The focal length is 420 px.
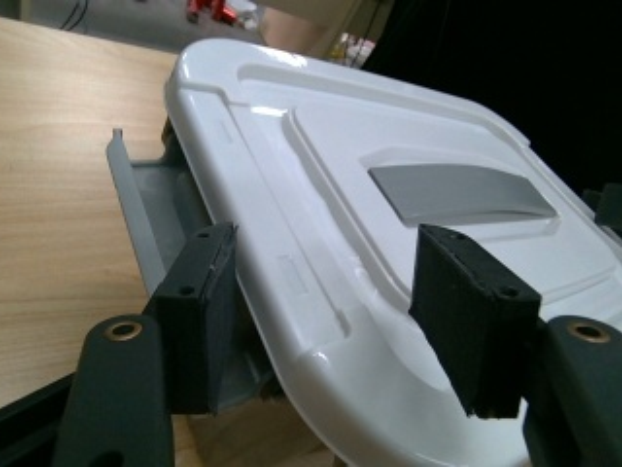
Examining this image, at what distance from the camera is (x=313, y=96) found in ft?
0.63

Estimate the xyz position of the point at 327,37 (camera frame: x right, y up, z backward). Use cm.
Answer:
(7.3, 88.1, -190.3)

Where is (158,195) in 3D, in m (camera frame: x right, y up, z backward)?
(-0.045, 0.011, -0.122)

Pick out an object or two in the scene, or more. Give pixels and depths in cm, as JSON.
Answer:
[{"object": "lid", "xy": [345, 205], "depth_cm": 14.3}, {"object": "grey latch", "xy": [135, 199], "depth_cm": 9.9}]

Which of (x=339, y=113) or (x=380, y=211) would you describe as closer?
(x=380, y=211)

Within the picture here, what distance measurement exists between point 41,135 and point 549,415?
0.977 ft

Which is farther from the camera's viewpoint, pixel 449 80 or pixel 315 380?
pixel 449 80

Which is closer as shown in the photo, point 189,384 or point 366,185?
point 189,384

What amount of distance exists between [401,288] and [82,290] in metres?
0.17

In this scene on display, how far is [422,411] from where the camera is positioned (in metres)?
0.09

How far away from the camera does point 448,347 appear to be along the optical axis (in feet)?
0.28

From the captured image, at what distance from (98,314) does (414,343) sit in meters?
0.17

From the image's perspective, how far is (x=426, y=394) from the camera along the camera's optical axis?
0.306 ft

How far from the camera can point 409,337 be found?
0.339 feet

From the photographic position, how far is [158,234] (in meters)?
0.11

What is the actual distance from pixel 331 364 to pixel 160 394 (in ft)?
0.13

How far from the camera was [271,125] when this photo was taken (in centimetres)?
16.1

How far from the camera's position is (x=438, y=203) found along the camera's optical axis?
0.581 feet
